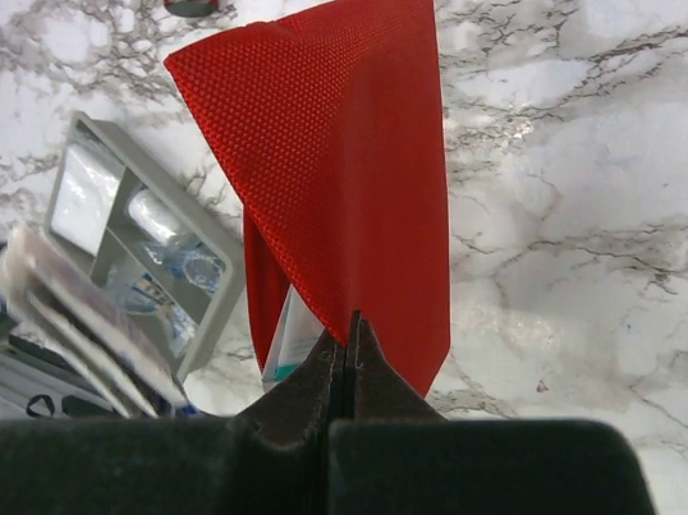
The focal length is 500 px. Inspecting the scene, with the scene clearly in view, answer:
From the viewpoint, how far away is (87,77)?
512mm

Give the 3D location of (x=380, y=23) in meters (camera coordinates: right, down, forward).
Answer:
(0.011, -0.068, 0.145)

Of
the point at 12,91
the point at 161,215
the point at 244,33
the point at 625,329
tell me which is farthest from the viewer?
the point at 12,91

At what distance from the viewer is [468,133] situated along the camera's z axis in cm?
31.0

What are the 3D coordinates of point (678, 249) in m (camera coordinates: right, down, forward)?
(0.178, -0.004, 0.256)

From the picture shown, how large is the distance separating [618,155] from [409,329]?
17.3 cm

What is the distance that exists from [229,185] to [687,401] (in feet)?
1.169

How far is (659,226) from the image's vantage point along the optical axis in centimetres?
25.9

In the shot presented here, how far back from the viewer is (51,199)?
1.682ft

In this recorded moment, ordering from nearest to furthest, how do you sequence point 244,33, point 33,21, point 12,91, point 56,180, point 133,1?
point 244,33 < point 133,1 < point 56,180 < point 33,21 < point 12,91

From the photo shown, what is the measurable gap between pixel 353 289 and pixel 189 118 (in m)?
0.363

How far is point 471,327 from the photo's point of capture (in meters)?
0.325

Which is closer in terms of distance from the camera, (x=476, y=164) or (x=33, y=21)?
(x=476, y=164)

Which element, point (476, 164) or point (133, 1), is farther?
point (133, 1)

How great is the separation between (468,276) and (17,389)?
650mm

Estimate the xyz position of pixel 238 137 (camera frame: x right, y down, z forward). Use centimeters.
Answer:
(-2.1, -2.4, 10.1)

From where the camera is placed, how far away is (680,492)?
269 millimetres

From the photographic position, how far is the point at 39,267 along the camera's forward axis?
0.145m

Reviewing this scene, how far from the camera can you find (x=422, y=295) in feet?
0.623

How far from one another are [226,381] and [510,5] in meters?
0.373

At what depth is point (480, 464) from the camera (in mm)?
32

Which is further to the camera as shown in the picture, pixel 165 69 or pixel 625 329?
pixel 165 69

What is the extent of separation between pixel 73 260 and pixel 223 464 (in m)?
0.543
